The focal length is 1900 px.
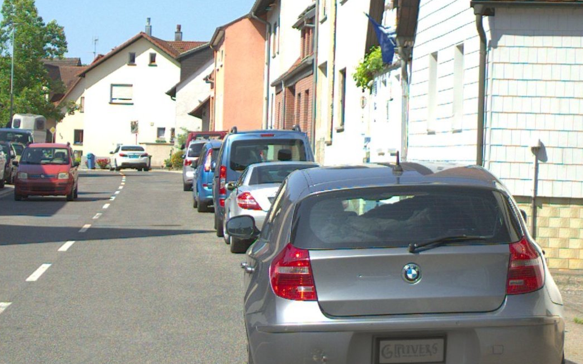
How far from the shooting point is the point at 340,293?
9.78 metres

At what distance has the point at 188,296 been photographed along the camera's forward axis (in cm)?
1935

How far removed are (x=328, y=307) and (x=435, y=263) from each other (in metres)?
0.59

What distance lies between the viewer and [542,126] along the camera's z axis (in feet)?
76.0

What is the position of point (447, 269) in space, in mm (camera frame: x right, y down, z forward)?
(793, 444, 9743)

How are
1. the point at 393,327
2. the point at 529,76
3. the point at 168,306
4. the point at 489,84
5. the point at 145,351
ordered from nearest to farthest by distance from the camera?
the point at 393,327
the point at 145,351
the point at 168,306
the point at 529,76
the point at 489,84

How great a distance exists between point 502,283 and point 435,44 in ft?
68.7

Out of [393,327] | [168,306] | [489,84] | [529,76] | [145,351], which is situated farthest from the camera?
[489,84]

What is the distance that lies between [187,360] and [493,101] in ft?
37.4

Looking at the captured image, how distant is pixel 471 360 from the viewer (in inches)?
383

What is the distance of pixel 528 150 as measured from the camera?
23179mm

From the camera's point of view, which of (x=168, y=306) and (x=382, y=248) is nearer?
(x=382, y=248)

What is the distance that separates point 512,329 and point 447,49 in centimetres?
1937

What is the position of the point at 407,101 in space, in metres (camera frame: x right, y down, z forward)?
(2.09, -1.45, 34.44)

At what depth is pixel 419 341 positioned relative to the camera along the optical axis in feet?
31.7

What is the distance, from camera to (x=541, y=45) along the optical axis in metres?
23.1

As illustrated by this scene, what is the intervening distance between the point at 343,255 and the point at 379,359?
59cm

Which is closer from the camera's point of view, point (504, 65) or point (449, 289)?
point (449, 289)

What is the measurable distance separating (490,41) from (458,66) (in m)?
2.88

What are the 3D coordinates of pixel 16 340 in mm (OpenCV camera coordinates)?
(-2144, 1234, 14822)

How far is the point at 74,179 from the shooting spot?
50.2 m

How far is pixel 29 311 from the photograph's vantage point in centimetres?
1757

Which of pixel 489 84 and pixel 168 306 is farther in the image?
pixel 489 84
